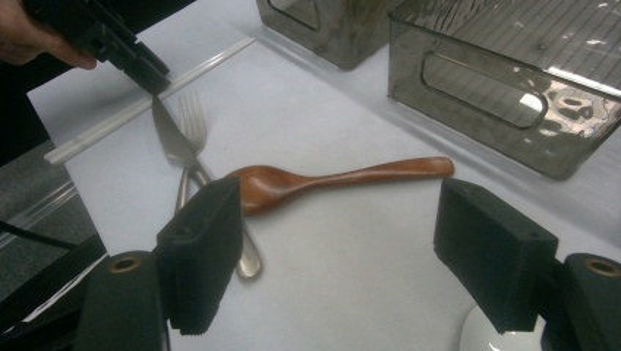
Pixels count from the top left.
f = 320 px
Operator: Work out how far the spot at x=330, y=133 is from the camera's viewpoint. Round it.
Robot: Around 0.27 meters
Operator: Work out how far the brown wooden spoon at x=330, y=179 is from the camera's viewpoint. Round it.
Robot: Around 0.24 meters
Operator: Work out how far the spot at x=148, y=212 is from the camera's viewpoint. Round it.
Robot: Around 0.26 meters
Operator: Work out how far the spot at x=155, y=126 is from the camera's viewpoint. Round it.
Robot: Around 0.30 meters
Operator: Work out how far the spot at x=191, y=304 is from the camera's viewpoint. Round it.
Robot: Around 0.07 meters
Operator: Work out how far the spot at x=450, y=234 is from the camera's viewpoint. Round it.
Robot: Around 0.09 meters
